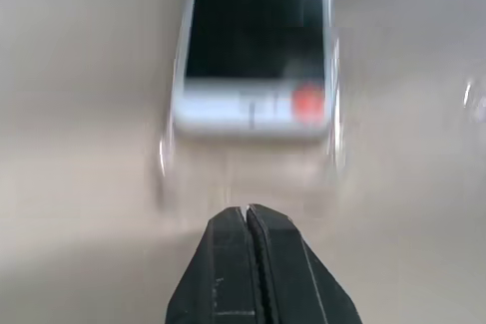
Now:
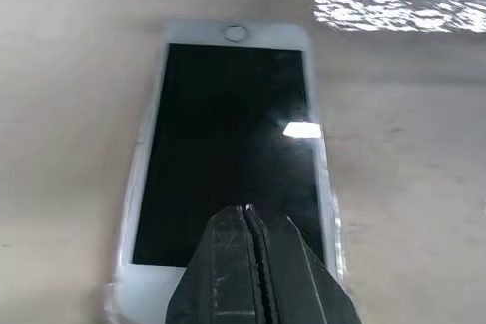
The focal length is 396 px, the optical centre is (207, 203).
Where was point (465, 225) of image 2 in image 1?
[443, 104]
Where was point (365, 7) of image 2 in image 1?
out of view
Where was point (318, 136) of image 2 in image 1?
moved
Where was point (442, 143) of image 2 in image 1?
[430, 32]
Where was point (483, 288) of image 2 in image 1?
[453, 153]
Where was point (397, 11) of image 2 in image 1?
out of view
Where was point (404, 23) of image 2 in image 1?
out of view
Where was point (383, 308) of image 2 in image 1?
[367, 175]
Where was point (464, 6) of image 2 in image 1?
out of view
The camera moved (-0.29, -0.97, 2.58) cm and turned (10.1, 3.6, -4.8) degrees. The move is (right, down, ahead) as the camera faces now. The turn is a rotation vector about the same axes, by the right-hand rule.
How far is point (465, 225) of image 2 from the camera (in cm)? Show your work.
Match in image 1: (443, 104)
Lens distortion: small
With the camera's turn undone = (443, 104) rotated by (-10.1, -3.6, 4.8) degrees = (410, 196)
Disparity in x = 410 - 465 = -55 px
Pixels from centre = 410 - 207 = 203 px
Depth = (focal length * move right - pixels from centre * move ahead) / disparity = (396 * (-0.29) - 203 * 2.58) / (-55) = (-114.84 - 523.74) / (-55) = -638.58 / (-55) = 11.6 cm
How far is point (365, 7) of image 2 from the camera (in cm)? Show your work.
Match in image 1: out of view, so can't triangulate
Estimated depth: about 18.7 cm
